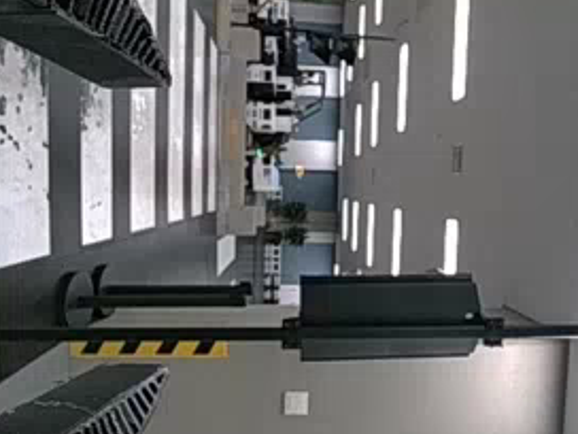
real distance the surface at (207, 396) to the surface at (498, 322): 1.49 metres
line length the surface at (141, 264) to the surface at (239, 430): 1.46 metres
the surface at (239, 430) z-depth: 2.37 metres
closest between the surface at (111, 245) and the surface at (141, 264): The surface at (111, 245)
excess range of the surface at (198, 279) relative to the surface at (207, 396): 2.95 metres
deeper object, the surface at (498, 322) vs the surface at (542, 194): The surface at (542, 194)
point-to-point distance the surface at (542, 194)–the surface at (198, 279): 3.77 metres
